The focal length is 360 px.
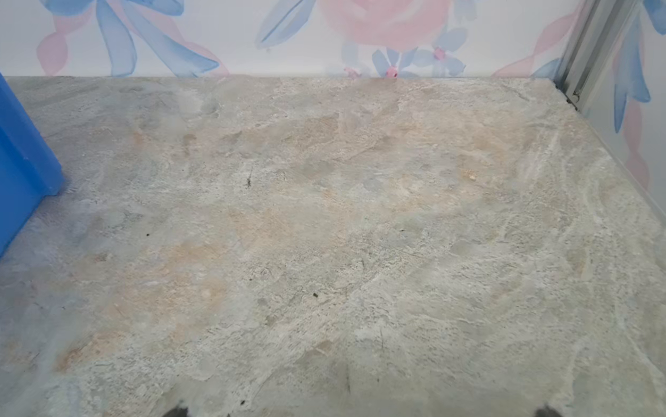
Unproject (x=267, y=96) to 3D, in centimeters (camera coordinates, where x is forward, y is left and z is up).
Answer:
(36.8, 6.3, 10.3)

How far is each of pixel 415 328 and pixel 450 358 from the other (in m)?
0.02

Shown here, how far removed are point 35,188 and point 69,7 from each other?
0.22m

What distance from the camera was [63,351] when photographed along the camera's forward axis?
0.662 ft

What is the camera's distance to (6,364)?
19.8 cm

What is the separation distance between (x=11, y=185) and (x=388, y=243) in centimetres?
24.7

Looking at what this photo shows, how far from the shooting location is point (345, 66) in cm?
42.6

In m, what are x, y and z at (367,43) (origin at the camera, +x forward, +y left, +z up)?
(0.410, -0.041, 0.174)

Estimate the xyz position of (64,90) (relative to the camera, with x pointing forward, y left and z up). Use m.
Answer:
(0.383, 0.262, 0.108)

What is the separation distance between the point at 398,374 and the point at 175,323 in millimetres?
126

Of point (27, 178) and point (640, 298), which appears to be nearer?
point (640, 298)

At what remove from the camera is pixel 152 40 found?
0.41 m

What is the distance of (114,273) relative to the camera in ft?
0.77

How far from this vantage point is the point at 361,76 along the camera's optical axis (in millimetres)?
433

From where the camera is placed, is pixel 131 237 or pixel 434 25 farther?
pixel 434 25

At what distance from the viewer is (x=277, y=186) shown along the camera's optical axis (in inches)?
11.13

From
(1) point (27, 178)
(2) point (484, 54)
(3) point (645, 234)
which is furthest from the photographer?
(2) point (484, 54)

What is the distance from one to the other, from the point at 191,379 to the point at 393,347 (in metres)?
0.10

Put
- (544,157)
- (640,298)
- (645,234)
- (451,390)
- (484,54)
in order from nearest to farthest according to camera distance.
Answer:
(451,390)
(640,298)
(645,234)
(544,157)
(484,54)

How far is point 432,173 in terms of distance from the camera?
0.937 ft

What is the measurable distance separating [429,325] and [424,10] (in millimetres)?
326

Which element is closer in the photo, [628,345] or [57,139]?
[628,345]

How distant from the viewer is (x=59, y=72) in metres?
0.44
